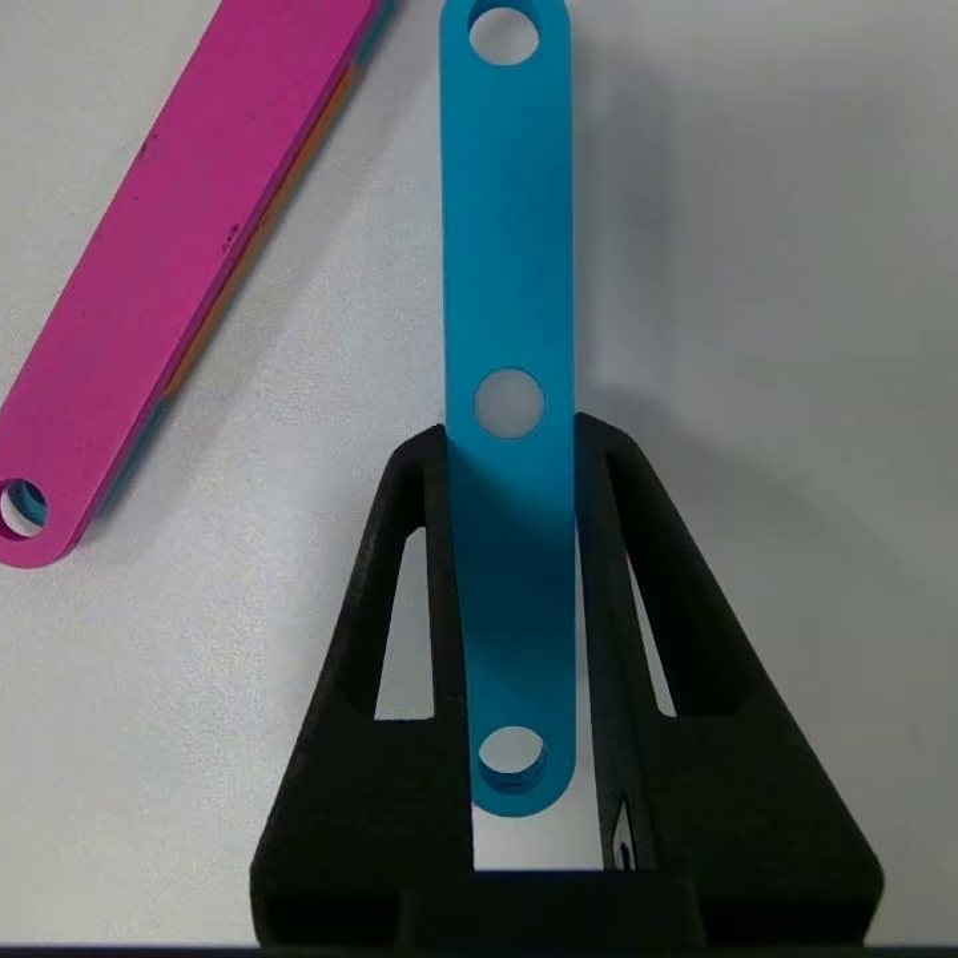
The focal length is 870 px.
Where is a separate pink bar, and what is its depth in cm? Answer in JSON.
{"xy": [273, 55], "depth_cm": 12.4}
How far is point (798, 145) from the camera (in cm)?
13.6
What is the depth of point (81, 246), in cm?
14.0
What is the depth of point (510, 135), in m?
0.117
